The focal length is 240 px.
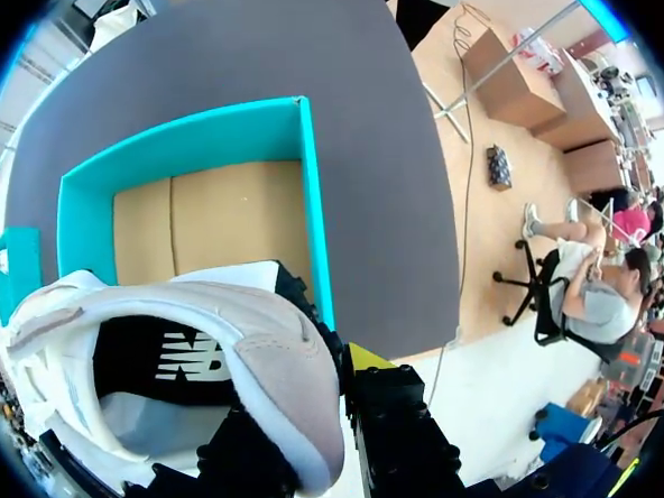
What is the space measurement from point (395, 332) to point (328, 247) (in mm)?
171

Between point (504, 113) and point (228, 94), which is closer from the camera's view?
point (228, 94)

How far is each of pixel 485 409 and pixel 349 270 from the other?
75.40 inches

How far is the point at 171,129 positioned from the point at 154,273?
229 mm

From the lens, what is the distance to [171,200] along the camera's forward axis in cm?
30.3

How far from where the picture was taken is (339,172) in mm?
337

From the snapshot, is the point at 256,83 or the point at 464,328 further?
the point at 464,328

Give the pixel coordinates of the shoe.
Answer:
[176, 350]

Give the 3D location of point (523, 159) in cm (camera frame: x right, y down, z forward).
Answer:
(143.1, -67.5, 125.2)

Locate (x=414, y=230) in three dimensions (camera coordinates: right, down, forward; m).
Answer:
(0.127, -0.029, 0.352)

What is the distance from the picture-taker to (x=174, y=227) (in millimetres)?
304

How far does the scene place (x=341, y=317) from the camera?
13.33 inches

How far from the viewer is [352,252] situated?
1.117ft

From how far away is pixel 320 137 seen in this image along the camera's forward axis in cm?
33.4

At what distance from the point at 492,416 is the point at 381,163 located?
85.95 inches

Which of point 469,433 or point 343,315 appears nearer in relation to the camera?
point 343,315

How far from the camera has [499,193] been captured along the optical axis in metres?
1.214

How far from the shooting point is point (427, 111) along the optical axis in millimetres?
356
